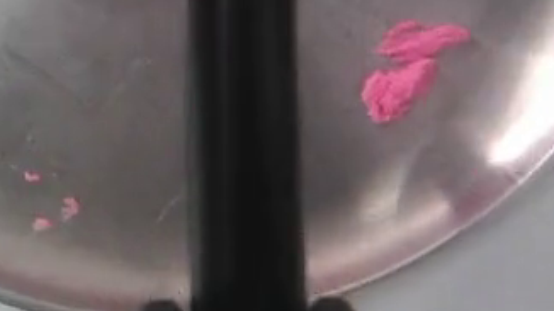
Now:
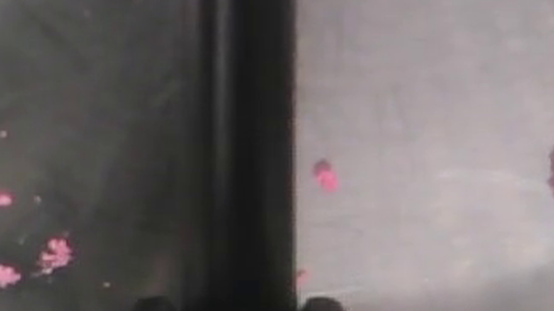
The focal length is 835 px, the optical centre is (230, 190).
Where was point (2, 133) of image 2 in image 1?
[29, 137]
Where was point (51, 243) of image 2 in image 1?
[66, 200]
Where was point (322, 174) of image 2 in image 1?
hidden
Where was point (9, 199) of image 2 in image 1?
[38, 176]
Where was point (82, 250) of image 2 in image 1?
[85, 201]
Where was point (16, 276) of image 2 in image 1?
[48, 224]
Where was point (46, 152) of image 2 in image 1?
[55, 145]
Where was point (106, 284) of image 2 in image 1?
[104, 223]
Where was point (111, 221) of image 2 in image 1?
[99, 182]
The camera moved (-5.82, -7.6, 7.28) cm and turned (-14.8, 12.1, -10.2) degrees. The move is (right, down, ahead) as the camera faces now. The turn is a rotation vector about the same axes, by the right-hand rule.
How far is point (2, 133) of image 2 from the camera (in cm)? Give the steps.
Match in image 1: (29, 137)
Lens distortion: small
Without the rotation = (29, 137) rotated by (14.8, -12.1, 10.2) degrees = (-154, -160)
Disparity in y = -160 - 133 = -293 px
Pixels from centre = -160 - 190 = -350 px
Depth = (focal length · move down - pixels from centre · move ahead) / disparity = (835 · (-7.6) - (-350) · 7.28) / (-293) = (-6346 - (-2548)) / (-293) = -3798 / (-293) = 13.0 cm
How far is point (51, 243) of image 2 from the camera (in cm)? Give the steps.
Match in image 1: (66, 200)
Lens distortion: small
Without the rotation = (66, 200) rotated by (14.8, -12.1, 10.2) degrees = (-117, -77)
Disparity in y = -77 - 243 = -320 px
Pixels from centre = -77 - 190 = -267 px
Depth = (focal length · move down - pixels from centre · move ahead) / disparity = (835 · (-7.6) - (-267) · 7.28) / (-320) = (-6346 - (-1943.76)) / (-320) = -4402.24 / (-320) = 13.8 cm
